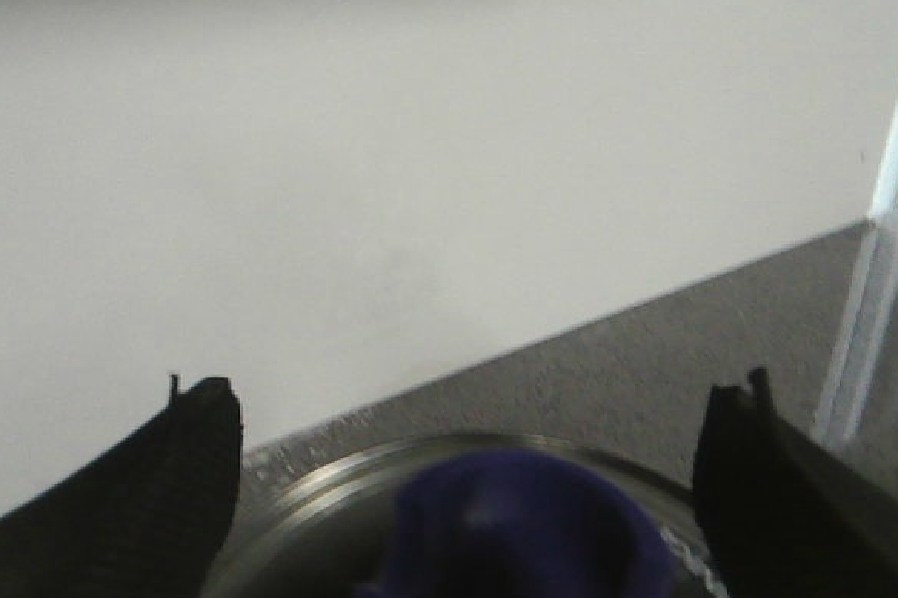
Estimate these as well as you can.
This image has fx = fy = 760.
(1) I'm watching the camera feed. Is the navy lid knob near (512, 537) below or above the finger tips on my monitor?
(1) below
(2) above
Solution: (1) below
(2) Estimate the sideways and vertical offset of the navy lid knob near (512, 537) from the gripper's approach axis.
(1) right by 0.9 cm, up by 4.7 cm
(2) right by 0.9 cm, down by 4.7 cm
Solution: (2) right by 0.9 cm, down by 4.7 cm
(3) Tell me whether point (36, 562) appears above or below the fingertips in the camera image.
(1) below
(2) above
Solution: (1) below
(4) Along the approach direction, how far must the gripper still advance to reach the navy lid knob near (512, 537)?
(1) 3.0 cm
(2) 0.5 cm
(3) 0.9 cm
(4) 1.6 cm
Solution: (1) 3.0 cm
